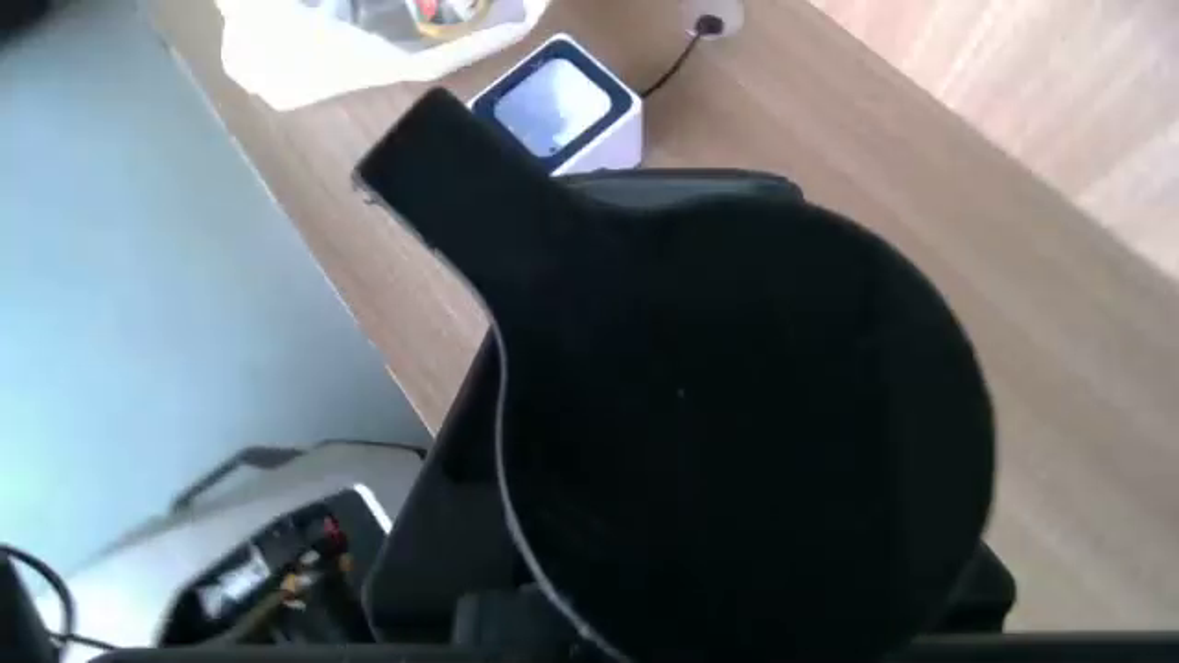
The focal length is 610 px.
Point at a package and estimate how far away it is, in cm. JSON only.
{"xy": [308, 48], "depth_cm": 47.2}
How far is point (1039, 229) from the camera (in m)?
0.460
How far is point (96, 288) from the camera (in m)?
1.271
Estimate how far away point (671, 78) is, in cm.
53.1
